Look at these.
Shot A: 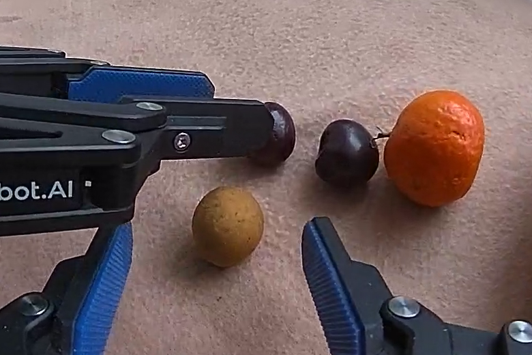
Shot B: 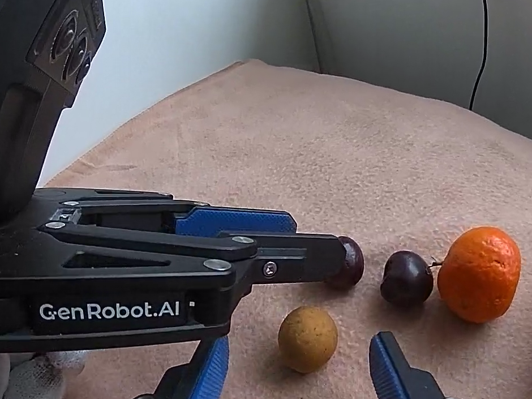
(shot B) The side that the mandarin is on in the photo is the right.
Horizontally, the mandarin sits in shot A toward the right.
